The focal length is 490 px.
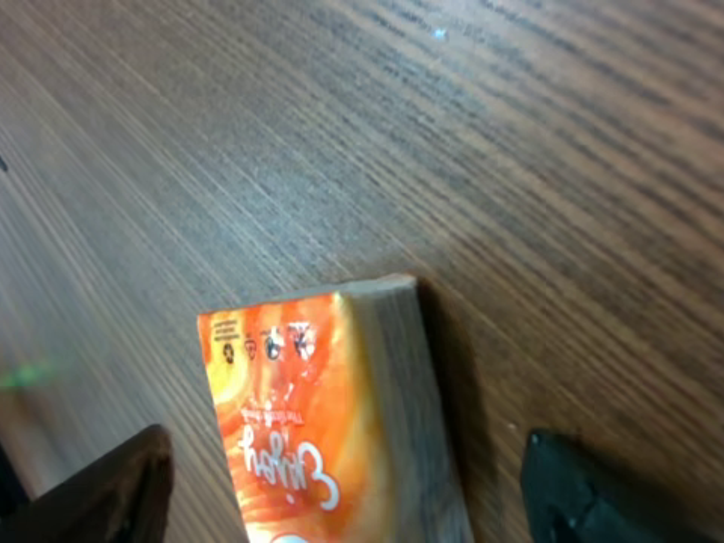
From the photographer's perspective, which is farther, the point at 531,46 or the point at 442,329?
the point at 442,329

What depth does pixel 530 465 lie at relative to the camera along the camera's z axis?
3.62 inches

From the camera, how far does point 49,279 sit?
0.225 m

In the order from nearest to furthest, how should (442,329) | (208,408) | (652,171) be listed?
(652,171) → (442,329) → (208,408)

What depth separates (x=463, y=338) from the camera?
0.338ft

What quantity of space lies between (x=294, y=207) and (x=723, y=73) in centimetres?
8.8

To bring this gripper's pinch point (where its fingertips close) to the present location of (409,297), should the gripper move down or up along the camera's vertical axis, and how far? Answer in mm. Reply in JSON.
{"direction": "up", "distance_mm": 29}

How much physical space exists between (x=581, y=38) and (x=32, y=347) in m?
0.285

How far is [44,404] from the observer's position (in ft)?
0.850

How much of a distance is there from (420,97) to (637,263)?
50mm

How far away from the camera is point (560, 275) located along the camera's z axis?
89mm

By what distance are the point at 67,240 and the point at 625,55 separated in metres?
0.212

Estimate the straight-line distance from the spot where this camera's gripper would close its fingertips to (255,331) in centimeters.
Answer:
3.0

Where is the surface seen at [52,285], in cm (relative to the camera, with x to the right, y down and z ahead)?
(-14.5, 0.7, 22.4)

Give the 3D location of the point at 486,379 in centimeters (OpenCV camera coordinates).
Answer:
(2.6, 2.2, 10.1)

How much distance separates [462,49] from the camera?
0.300ft

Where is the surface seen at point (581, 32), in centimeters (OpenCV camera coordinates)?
(3.5, -3.9, 8.0)

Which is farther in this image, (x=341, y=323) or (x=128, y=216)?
(x=128, y=216)

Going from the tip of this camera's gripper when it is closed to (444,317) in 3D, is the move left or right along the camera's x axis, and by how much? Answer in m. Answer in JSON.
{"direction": "right", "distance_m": 0.020}

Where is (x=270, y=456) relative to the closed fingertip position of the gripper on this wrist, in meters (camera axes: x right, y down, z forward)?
(-0.016, 0.004, 0.006)

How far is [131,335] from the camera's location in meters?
0.187

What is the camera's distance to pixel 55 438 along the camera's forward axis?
259 millimetres

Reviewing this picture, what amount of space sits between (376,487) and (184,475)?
124 mm

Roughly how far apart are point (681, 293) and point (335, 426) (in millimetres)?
62

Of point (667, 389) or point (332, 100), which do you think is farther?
point (332, 100)

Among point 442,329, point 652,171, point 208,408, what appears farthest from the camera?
point 208,408

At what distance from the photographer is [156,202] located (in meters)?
0.160
